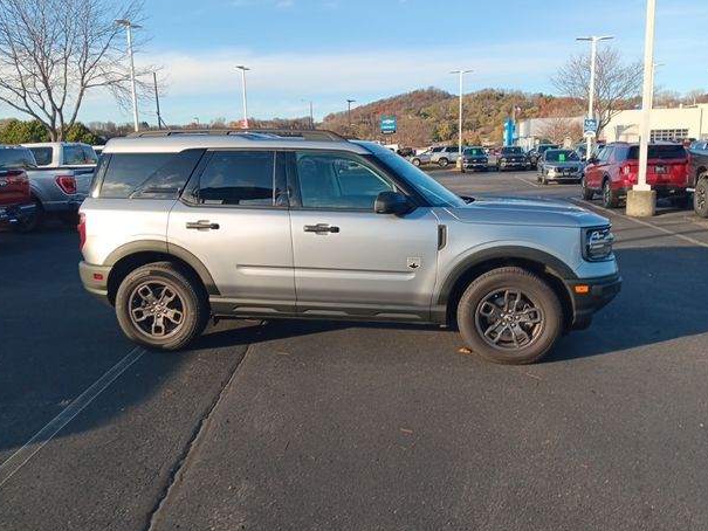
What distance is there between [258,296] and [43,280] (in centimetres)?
497

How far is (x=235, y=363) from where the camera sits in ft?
17.0

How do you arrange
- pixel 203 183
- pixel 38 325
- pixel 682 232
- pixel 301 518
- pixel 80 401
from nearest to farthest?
pixel 301 518
pixel 80 401
pixel 203 183
pixel 38 325
pixel 682 232

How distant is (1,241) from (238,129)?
9153 millimetres

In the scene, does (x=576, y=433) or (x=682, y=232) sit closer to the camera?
(x=576, y=433)

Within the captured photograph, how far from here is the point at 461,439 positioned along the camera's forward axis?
3770 mm

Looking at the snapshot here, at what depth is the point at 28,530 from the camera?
294 centimetres

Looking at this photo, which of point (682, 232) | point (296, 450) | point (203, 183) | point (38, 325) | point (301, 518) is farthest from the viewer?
point (682, 232)

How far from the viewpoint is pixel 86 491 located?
326cm

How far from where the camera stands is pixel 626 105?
53031 millimetres

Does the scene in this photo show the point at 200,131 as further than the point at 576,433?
Yes

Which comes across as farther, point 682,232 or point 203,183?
point 682,232

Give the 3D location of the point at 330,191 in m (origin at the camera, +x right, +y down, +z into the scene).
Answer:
(-0.20, -0.63, 5.23)

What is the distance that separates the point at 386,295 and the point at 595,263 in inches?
67.0

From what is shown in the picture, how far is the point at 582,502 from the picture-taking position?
3.09 meters

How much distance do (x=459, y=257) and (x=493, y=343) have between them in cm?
77

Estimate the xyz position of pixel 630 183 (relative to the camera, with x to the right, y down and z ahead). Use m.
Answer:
(7.20, -2.15, 15.94)

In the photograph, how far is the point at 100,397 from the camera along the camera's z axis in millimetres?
4487

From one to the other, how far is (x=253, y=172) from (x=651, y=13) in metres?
13.0

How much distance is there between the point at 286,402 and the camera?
4338mm

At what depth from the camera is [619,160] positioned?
16392 millimetres

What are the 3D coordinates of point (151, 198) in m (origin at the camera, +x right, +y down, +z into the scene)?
(-1.78, -0.59, 5.40)

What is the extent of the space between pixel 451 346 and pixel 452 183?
2559cm
